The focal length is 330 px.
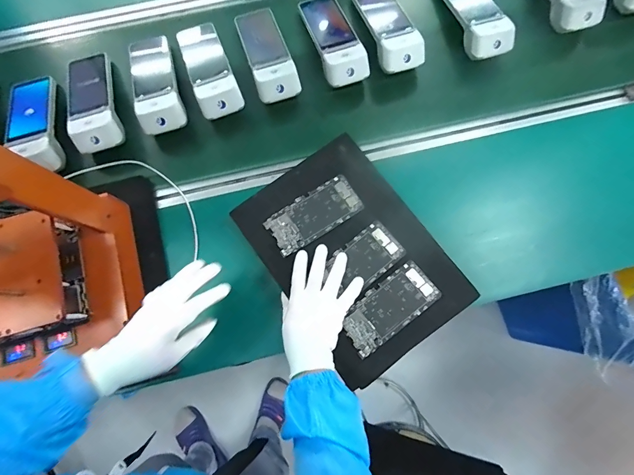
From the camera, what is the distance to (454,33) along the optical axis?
742 mm

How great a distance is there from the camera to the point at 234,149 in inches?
26.57

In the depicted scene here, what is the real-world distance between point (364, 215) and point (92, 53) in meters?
0.632

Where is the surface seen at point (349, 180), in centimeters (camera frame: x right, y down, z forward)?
(5.4, -9.5, 54.6)

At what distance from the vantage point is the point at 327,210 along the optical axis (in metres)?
0.538

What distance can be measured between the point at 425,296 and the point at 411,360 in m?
1.259

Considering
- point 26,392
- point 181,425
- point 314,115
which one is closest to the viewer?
point 26,392

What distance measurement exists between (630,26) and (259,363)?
54.84 inches

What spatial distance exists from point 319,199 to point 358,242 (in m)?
0.095

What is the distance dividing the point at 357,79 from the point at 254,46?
216mm

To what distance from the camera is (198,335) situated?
16.98 inches

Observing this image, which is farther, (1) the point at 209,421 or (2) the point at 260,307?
(1) the point at 209,421

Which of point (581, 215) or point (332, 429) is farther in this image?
point (581, 215)

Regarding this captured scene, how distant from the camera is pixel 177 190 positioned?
604 mm

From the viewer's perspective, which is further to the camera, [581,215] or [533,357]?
[533,357]

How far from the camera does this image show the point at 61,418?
0.343 meters

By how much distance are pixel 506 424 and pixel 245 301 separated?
1.232 metres

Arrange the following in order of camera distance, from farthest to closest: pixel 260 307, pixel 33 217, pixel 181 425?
1. pixel 181 425
2. pixel 260 307
3. pixel 33 217

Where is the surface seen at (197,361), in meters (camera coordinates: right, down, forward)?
(-0.196, 0.205, 0.540)

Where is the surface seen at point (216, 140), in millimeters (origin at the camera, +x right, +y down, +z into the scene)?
(-201, -193, 654)

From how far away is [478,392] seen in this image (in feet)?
4.485

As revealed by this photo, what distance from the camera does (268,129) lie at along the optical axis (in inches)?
26.39

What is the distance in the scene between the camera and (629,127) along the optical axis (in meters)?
0.650
